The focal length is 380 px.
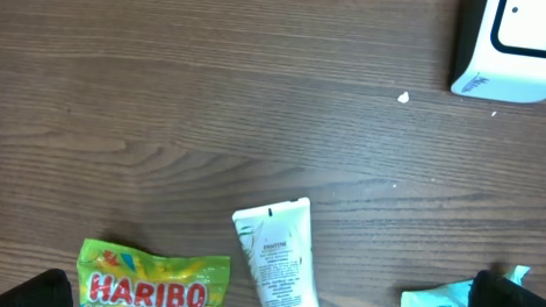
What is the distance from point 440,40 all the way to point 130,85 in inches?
12.88

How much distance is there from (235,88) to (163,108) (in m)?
0.079

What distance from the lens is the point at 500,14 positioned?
0.318 metres

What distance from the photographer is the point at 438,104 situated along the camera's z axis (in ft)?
1.263

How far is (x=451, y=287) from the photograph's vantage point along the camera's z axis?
1.147 ft

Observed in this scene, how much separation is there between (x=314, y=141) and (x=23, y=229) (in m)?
0.319

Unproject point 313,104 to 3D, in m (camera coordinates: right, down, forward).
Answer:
(0.041, -0.051, 0.390)

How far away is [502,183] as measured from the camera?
375mm

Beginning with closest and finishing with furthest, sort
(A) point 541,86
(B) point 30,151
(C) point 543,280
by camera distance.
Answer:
(A) point 541,86 < (C) point 543,280 < (B) point 30,151

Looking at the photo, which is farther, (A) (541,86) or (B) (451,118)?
(B) (451,118)

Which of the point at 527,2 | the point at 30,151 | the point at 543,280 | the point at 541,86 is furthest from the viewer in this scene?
the point at 30,151

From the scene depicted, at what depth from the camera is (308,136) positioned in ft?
1.269

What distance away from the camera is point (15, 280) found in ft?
1.259

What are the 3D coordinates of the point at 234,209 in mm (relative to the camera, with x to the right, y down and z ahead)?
(-40, 57, 382)

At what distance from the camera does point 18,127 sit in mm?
400

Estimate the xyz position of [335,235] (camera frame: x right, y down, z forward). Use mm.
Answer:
(62, 82, 376)

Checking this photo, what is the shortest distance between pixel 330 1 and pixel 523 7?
174 mm

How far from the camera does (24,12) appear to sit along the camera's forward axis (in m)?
0.413

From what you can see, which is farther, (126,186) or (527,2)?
(126,186)

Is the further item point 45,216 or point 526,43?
point 45,216

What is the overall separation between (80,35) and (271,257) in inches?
12.31

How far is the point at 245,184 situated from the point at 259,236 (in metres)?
0.056

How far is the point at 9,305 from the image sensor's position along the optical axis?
6.9 centimetres
